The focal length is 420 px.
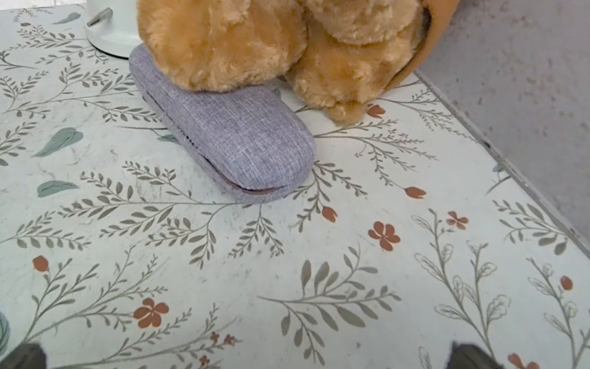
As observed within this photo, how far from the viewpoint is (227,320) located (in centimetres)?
19.8

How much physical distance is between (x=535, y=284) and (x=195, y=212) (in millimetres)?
180

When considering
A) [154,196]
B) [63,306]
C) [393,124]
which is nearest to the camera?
[63,306]

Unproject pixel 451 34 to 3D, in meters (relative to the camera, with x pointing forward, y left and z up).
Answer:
(0.400, -0.146, 0.134)

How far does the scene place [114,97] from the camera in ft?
0.964

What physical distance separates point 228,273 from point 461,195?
14.9cm

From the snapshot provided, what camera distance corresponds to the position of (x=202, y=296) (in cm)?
20.3

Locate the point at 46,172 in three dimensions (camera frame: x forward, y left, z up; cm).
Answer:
(24.0, 15.3, 0.7)

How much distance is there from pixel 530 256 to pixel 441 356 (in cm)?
8.2

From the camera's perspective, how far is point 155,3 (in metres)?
0.200

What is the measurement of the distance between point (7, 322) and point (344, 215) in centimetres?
17.6

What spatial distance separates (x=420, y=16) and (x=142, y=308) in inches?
8.87

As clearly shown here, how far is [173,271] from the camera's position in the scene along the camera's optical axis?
0.210m

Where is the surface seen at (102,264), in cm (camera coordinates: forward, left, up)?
(20.7, 9.9, -3.7)

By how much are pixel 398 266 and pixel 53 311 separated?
171mm

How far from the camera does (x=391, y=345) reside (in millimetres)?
202

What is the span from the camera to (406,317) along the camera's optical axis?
0.211 meters

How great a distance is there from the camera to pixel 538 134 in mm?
339

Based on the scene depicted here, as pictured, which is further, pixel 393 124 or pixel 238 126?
pixel 393 124

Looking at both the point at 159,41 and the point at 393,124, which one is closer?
the point at 159,41

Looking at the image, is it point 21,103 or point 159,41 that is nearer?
point 159,41

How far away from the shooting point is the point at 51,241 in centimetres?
21.1

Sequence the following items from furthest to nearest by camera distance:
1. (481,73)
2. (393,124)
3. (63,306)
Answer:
(481,73)
(393,124)
(63,306)
